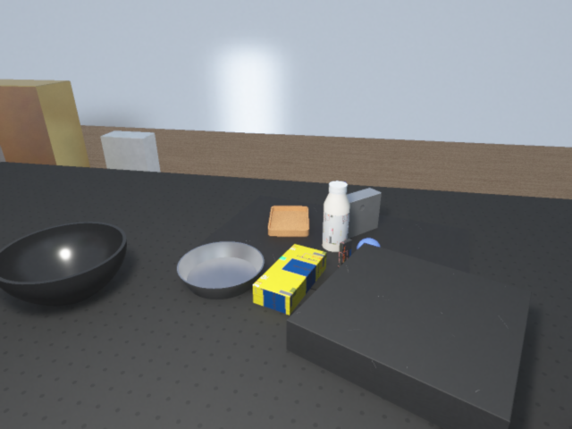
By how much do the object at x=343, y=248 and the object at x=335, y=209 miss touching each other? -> 45 millimeters
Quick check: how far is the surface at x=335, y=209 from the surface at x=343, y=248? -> 74 millimeters
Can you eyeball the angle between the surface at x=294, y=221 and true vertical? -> 90°
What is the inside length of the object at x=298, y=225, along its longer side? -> 107 millimeters
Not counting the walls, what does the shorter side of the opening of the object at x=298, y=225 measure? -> 73 millimeters
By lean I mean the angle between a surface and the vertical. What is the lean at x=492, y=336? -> 90°
